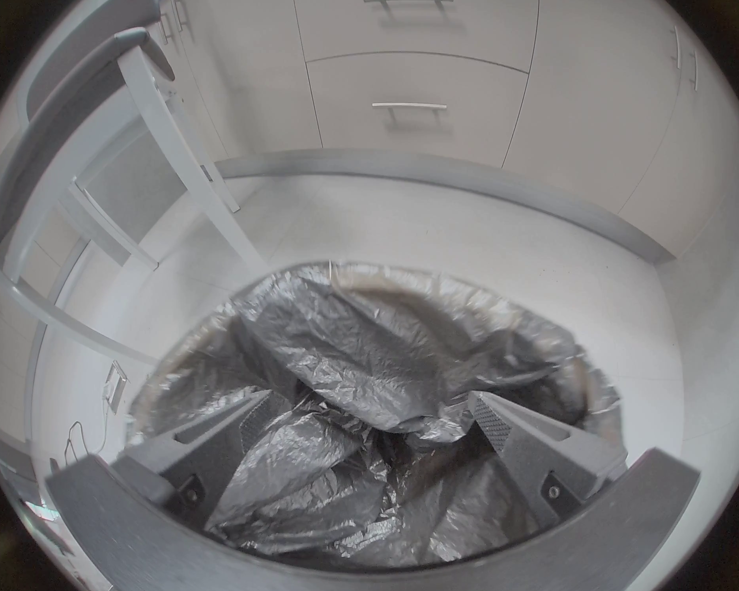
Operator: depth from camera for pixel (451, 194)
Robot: 20.0 in.
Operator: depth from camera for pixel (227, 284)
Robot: 15.8 in.
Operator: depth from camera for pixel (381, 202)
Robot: 19.6 in.
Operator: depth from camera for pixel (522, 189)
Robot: 17.3 in.
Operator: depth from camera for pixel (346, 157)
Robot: 20.8 in.
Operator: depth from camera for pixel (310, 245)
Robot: 17.1 in.
